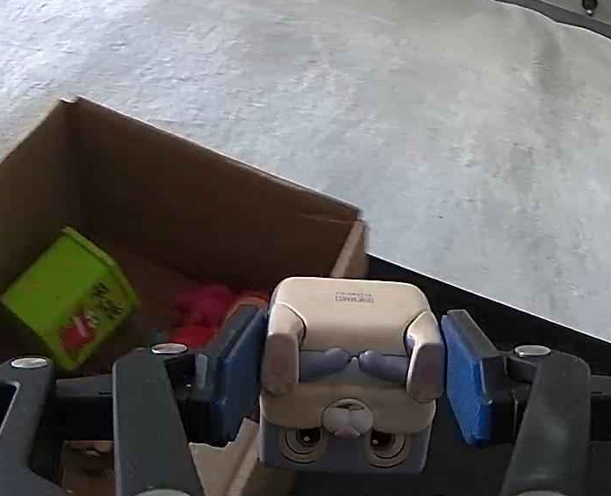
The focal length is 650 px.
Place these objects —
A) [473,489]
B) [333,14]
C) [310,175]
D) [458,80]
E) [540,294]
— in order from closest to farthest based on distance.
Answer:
1. [473,489]
2. [540,294]
3. [310,175]
4. [458,80]
5. [333,14]

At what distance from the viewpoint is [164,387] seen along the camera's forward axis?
0.291 feet

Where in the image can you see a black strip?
[481, 298]

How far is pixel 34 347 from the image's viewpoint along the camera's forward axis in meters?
0.282

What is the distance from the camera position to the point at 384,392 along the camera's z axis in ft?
0.445

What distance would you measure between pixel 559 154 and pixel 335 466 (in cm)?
40.9

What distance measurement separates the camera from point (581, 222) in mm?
432

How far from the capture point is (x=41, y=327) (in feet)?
0.858

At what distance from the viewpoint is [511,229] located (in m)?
0.422

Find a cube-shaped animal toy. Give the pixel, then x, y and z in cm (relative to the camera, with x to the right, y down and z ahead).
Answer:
(347, 374), at (0.9, 2.7, 13.6)

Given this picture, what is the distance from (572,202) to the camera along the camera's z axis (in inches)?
17.50

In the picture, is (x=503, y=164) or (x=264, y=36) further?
(x=264, y=36)

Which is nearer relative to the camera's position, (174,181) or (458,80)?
(174,181)

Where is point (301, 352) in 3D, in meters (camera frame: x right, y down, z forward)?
(-0.001, 0.022, 0.136)

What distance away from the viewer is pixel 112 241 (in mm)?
343

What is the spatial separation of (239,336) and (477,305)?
23.5 centimetres

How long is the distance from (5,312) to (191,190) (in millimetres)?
104

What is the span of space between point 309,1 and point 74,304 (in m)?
0.422

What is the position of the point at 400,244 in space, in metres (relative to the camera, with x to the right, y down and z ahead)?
(0.059, -0.002, 0.402)
